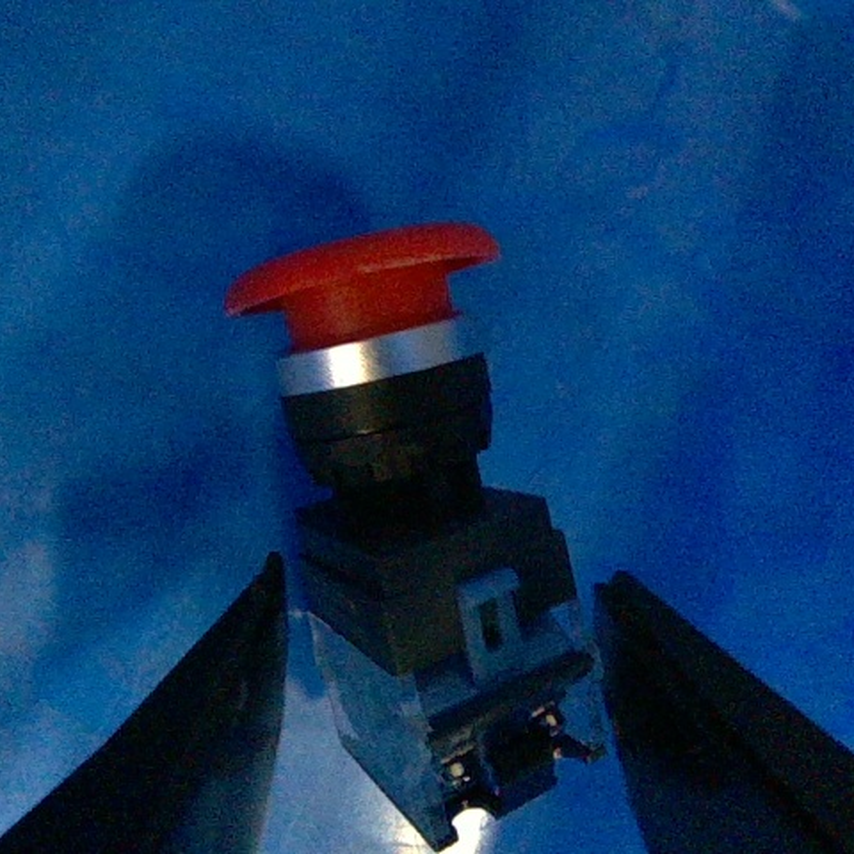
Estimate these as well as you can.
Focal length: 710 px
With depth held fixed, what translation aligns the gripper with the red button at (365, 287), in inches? left 0.4 inches; up 1.6 inches
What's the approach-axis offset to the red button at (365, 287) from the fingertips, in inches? 0.5 inches
